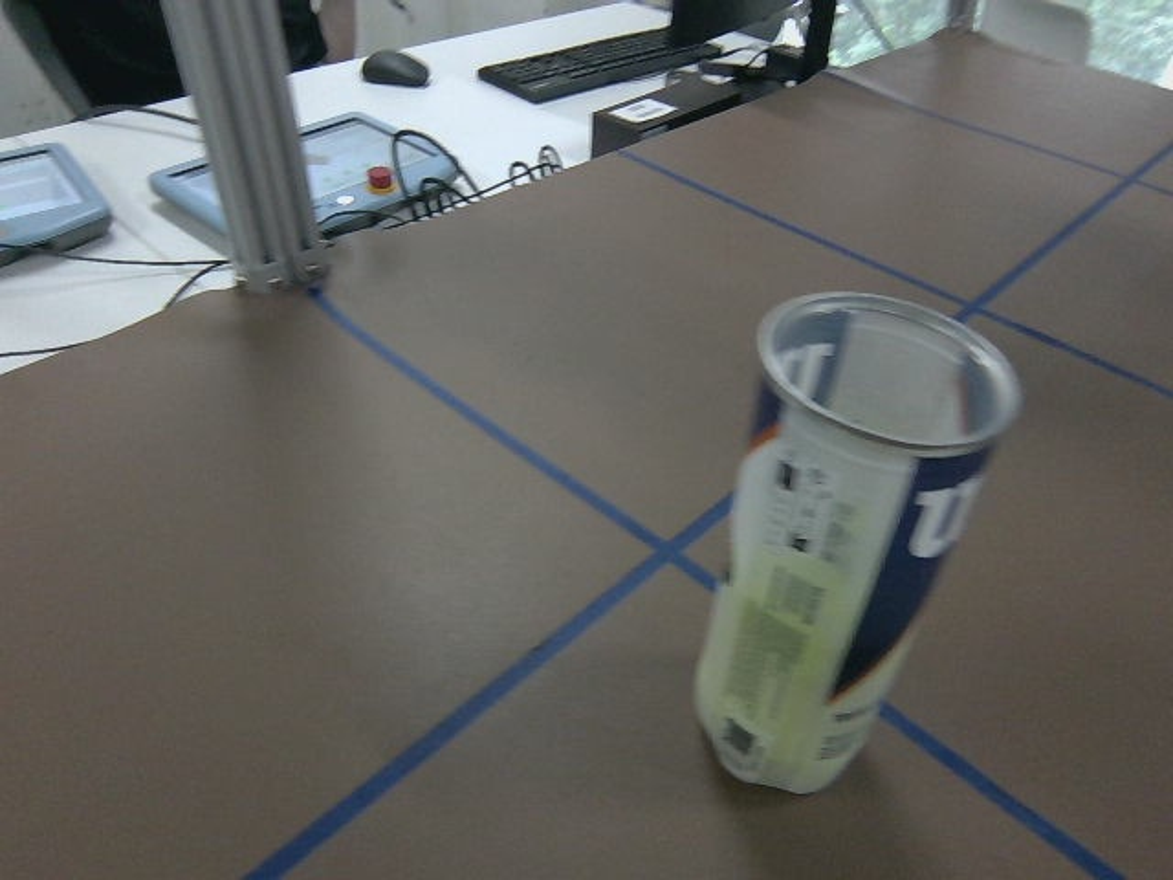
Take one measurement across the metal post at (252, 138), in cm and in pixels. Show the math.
Real span ≈ 6.4 cm
Opposite edges: (208, 149), (295, 128)
Span in the image = √((295 - 208)² + (149 - 128)²) = 89 px
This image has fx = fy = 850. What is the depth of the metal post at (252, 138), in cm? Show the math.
Distance = focal length × real span / span in the image = 850 × 6.4 / 89 = 61.1 cm
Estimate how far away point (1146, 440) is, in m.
0.60
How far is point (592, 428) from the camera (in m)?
0.57
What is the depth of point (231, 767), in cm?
36.2
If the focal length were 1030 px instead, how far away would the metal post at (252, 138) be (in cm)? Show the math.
Distance = focal length × real span / span in the image = 1030 × 6.4 / 89 = 74.1 cm
